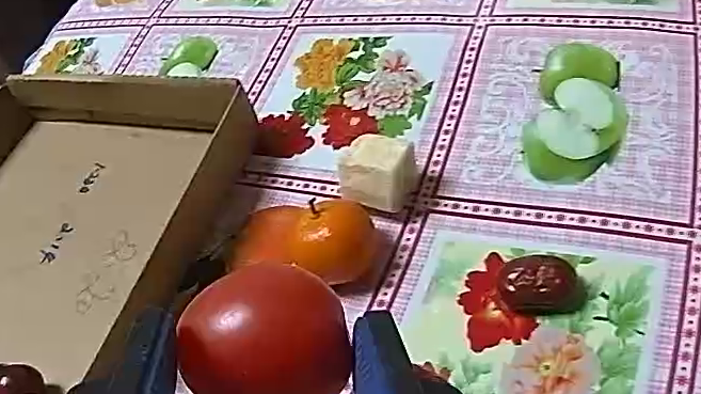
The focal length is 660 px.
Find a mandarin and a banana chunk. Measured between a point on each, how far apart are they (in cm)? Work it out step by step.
Mandarin: at (320, 240), depth ≈ 26.2 cm
Banana chunk: at (378, 171), depth ≈ 27.4 cm
Gap in the image plane ≈ 3.7 cm
Depth gap = 27.4 - 26.2 = 1.2 cm
Straight-line distance = sqrt(gap in the image plane^2 + depth gap^2) = sqrt(3.7^2 + 1.2^2) = 3.9 cm
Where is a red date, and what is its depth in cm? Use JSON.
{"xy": [537, 283], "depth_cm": 22.1}
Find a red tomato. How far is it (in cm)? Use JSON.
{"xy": [265, 339], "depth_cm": 11.8}
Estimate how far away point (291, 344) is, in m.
0.118
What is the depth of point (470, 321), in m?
0.240
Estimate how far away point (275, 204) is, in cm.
32.3
